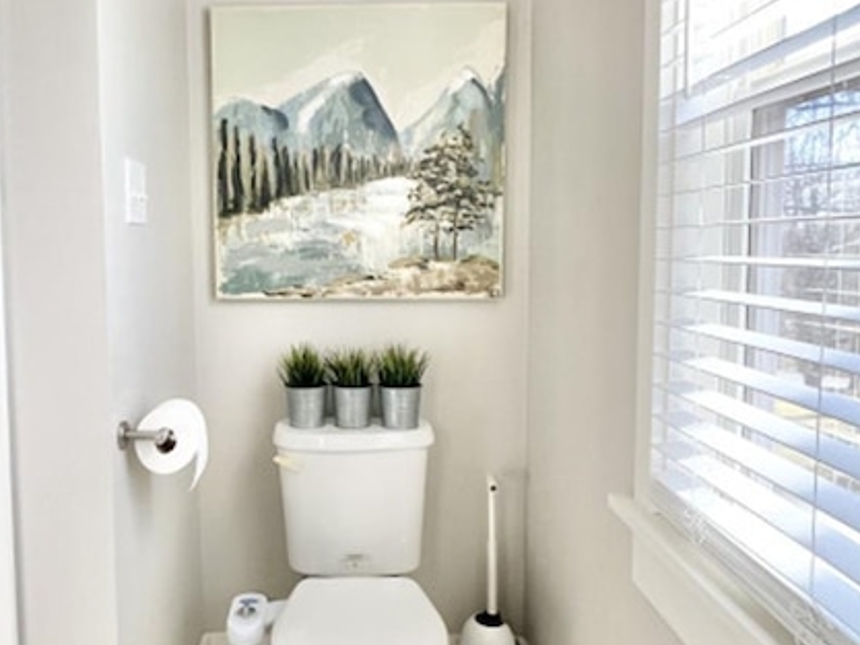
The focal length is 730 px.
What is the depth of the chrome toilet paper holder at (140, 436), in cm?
135.4
